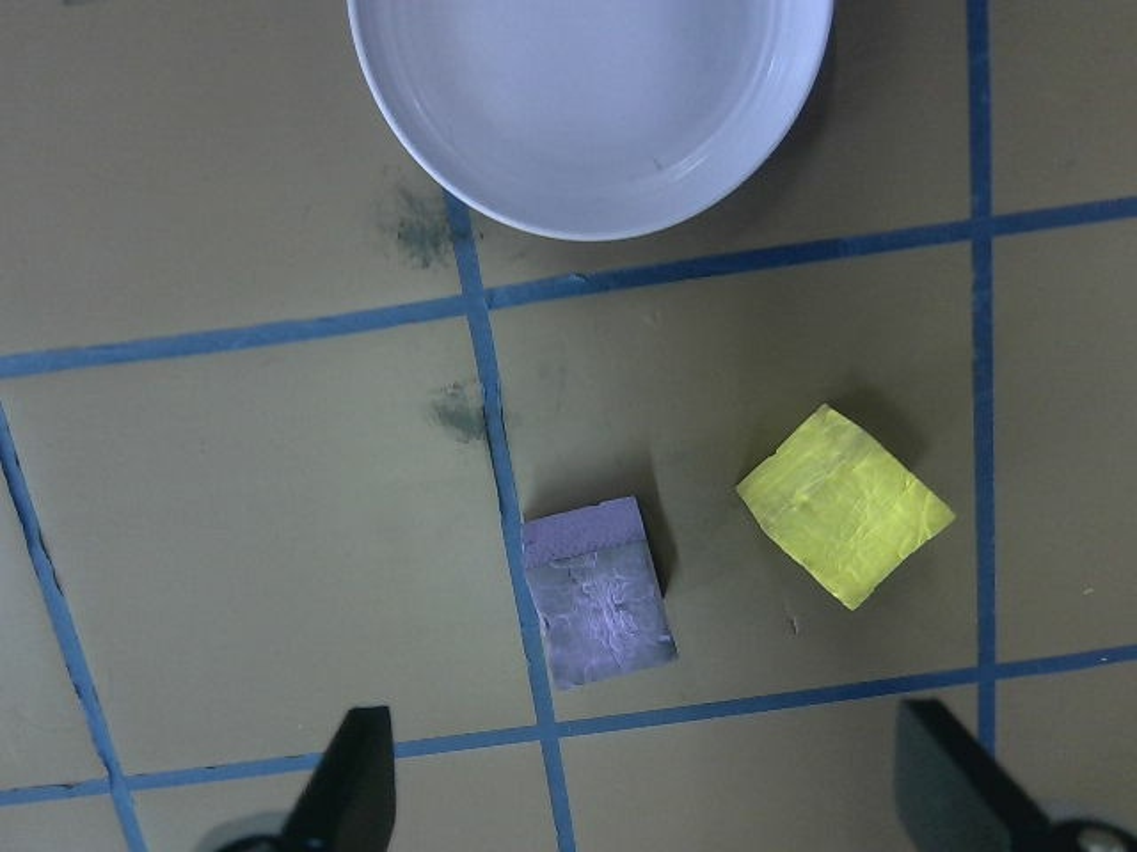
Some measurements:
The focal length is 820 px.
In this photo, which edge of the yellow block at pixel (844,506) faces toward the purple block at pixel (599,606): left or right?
Left.
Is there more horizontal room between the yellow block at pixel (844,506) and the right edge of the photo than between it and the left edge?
No.
